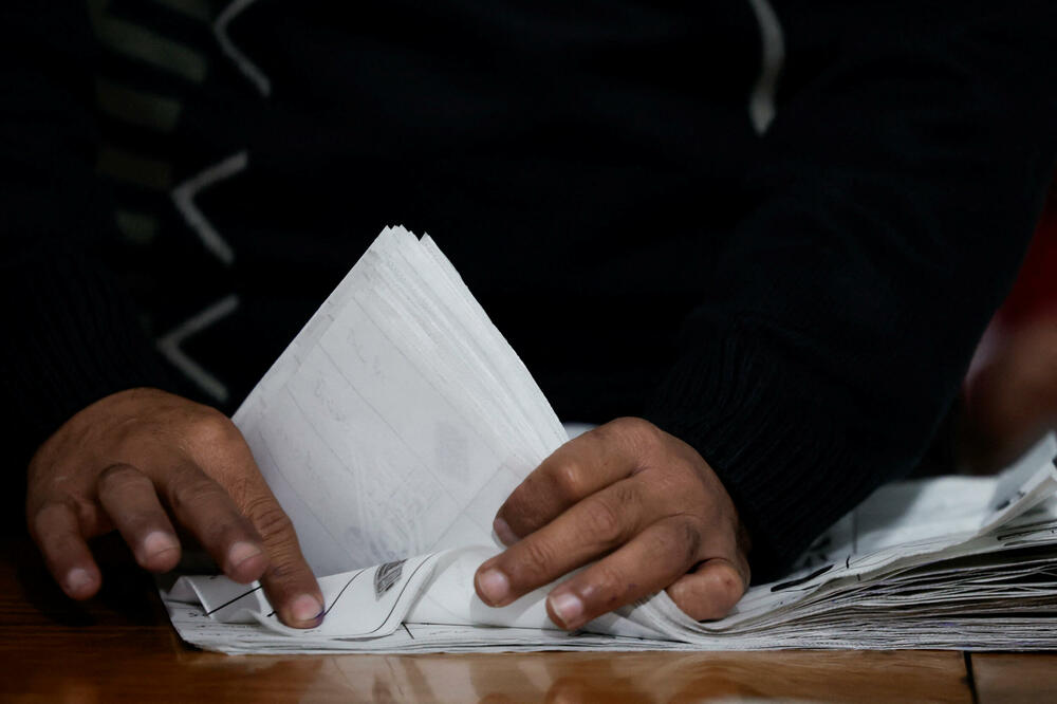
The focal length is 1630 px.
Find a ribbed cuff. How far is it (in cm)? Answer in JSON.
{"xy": [766, 442], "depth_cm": 63.4}
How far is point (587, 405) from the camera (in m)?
0.789
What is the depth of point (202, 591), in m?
0.594
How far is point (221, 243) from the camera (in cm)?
80.4
